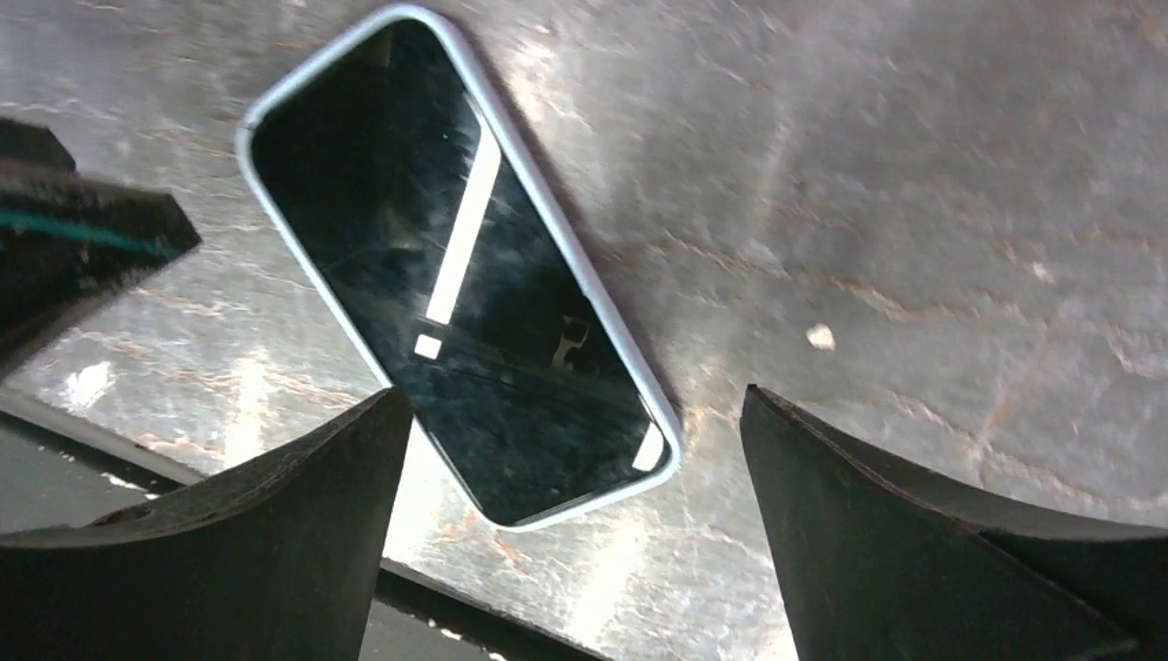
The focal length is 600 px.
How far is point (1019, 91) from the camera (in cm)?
13.8
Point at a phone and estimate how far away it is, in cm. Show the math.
Position in the image: (400, 185)
Edges: (322, 52), (592, 508)
Apparent size = √((592 - 322)² + (508 - 52)²) = 530 px
Physical size ≈ 15.3 cm
Distance = focal length · physical size / apparent size = 600 · 15.3 / 530 = 17.3 cm
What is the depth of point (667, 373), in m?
0.181
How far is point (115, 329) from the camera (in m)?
0.221
